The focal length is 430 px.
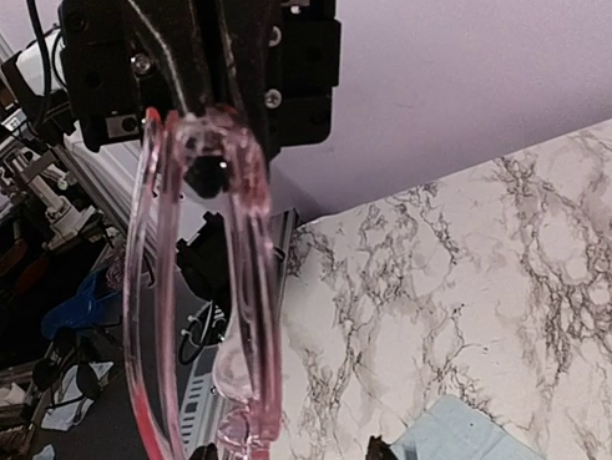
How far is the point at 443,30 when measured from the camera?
1.780ft

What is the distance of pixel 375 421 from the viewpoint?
0.370 meters

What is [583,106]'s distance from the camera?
0.576 m

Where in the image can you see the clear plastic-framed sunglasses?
(253, 313)

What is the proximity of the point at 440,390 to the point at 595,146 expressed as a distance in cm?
41.4

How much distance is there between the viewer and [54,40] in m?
0.327

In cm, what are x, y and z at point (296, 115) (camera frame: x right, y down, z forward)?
(-0.4, -4.3, 15.8)

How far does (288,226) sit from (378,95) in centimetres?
25.4

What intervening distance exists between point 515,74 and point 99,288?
2.818 ft

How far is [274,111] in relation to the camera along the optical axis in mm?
150

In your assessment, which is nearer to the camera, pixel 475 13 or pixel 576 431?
pixel 576 431

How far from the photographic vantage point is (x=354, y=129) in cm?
64.6

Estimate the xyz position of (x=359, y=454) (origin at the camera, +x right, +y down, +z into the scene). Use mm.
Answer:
(50, 202, 351)

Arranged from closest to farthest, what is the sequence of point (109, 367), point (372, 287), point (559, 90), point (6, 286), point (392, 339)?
1. point (392, 339)
2. point (372, 287)
3. point (559, 90)
4. point (109, 367)
5. point (6, 286)

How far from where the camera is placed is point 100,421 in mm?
533

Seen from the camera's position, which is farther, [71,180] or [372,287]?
[71,180]

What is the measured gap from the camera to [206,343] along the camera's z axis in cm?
56.6

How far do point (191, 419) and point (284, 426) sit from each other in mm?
133
